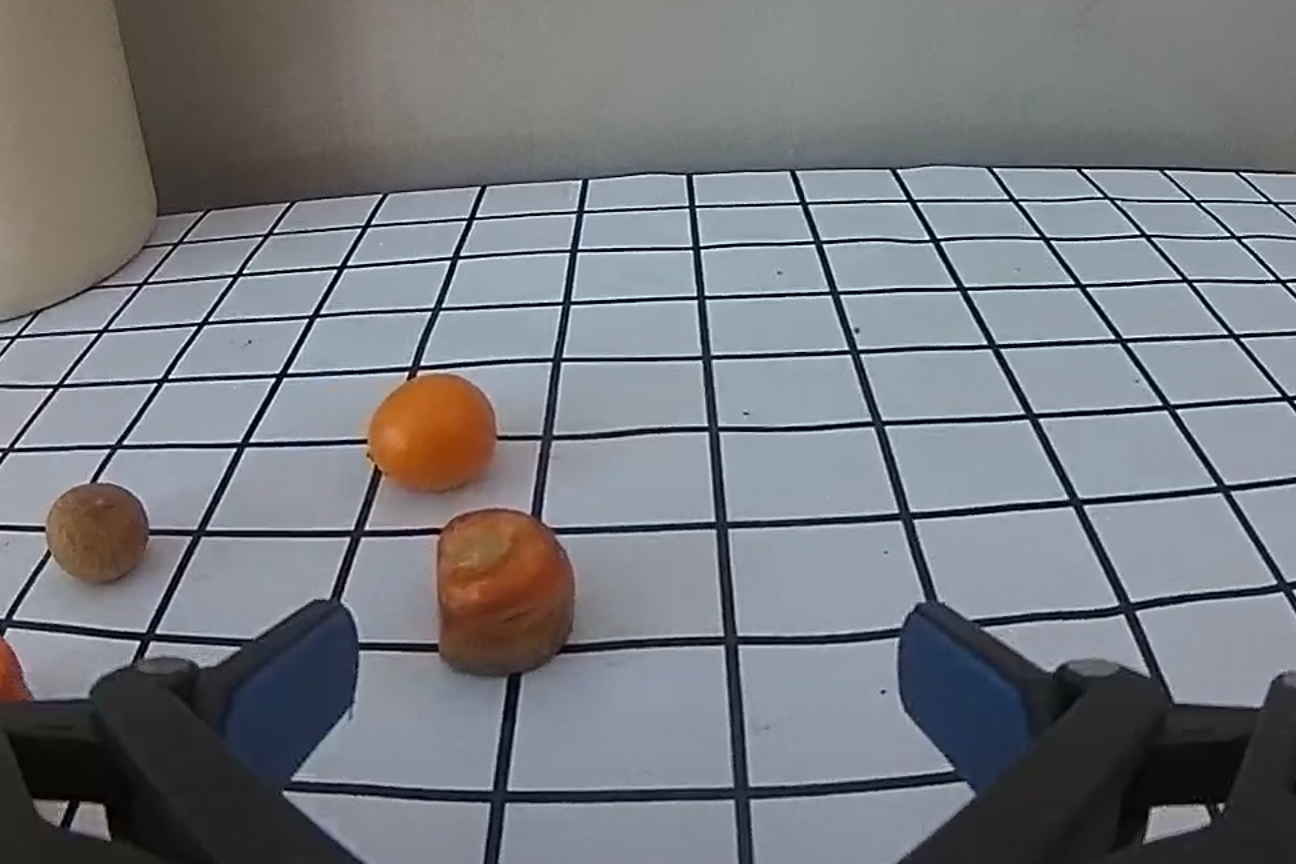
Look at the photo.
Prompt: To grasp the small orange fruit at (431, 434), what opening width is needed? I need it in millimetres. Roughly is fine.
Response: 34 mm.

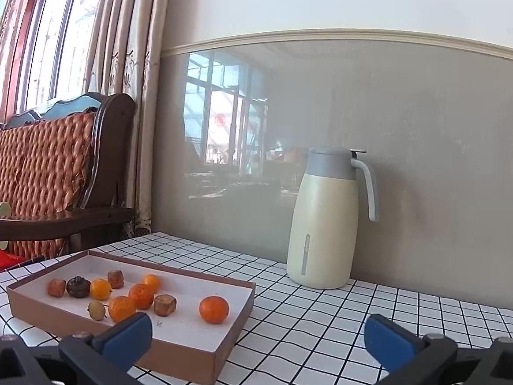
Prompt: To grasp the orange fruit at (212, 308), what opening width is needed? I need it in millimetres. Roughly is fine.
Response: 42 mm.

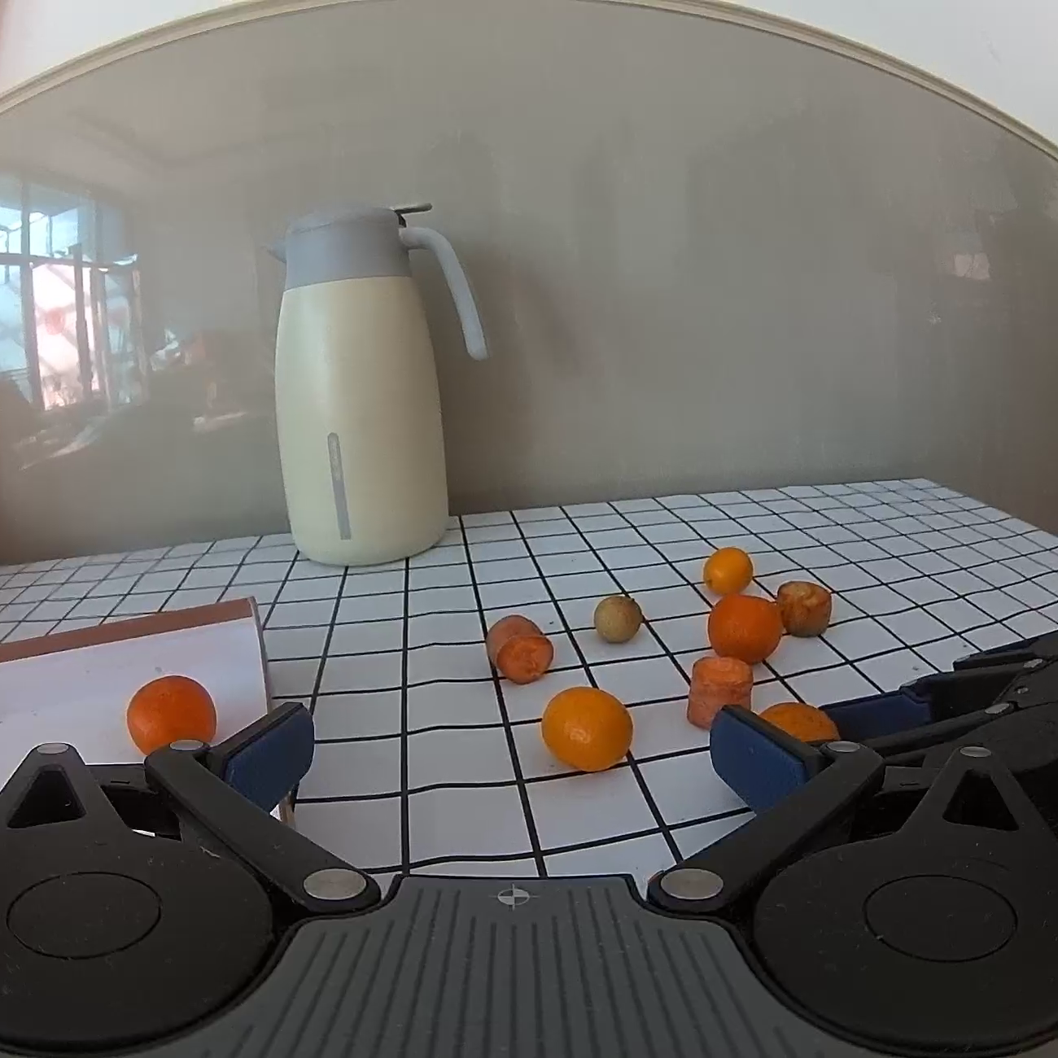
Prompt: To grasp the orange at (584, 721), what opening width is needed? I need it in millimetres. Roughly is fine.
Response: 37 mm.

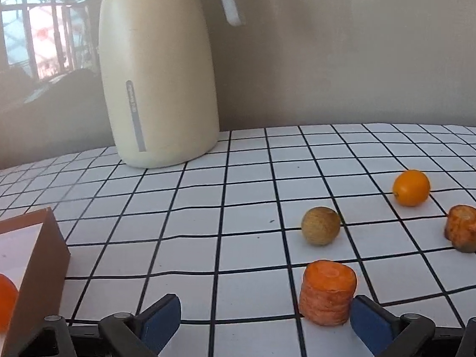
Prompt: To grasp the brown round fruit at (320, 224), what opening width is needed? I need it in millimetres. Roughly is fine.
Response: 26 mm.

